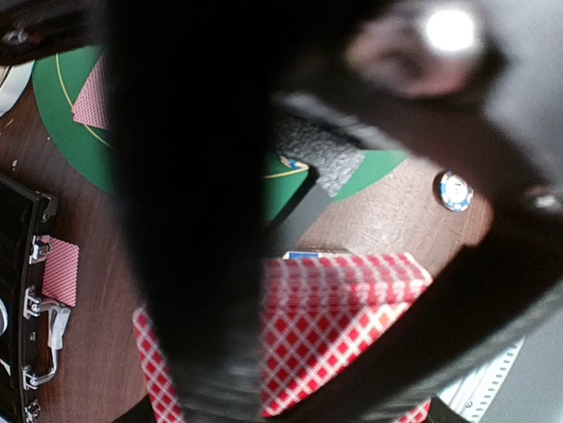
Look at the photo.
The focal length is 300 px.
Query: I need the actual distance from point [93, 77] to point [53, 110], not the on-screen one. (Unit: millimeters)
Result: Around 55 millimeters.
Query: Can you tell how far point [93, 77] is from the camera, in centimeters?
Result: Around 21.8 centimeters.
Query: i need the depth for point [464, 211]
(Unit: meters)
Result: Around 0.272 meters.
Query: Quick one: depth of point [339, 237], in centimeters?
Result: Around 25.8 centimeters.
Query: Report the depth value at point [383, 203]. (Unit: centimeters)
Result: Around 26.1 centimeters.
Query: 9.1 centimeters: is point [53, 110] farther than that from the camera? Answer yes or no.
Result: Yes.
